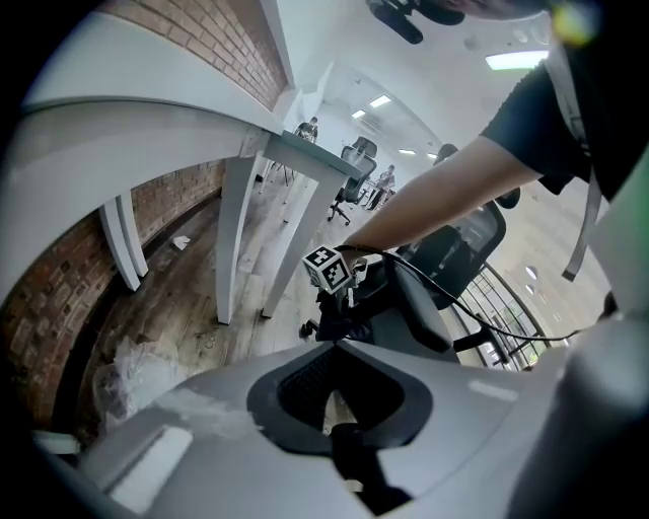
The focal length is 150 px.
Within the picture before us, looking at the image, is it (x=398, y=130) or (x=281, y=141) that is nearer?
(x=281, y=141)

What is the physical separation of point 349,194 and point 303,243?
1.853 metres

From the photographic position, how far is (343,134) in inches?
158.11

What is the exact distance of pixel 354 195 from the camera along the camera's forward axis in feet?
6.757

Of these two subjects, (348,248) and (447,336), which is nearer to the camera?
(447,336)

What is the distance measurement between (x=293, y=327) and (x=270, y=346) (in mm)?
164

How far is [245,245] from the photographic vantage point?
1.026 m

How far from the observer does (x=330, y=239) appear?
1.773 m

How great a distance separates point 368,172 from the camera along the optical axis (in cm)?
180.6

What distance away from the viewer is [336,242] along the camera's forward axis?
181.0 cm

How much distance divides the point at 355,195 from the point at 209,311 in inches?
83.62

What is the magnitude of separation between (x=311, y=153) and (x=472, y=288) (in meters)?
3.401

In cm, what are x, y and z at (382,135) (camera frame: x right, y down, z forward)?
(169.8, -423.1, 394.3)

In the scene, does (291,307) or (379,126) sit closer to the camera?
(291,307)

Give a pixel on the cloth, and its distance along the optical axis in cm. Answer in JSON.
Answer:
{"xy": [340, 316], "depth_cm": 35.8}

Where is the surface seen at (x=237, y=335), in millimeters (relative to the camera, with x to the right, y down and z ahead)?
(-421, 317, 602)

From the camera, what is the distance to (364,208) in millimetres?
4452

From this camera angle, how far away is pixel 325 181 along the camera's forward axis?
35.6 centimetres

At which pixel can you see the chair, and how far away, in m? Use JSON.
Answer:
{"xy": [461, 253], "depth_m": 0.506}
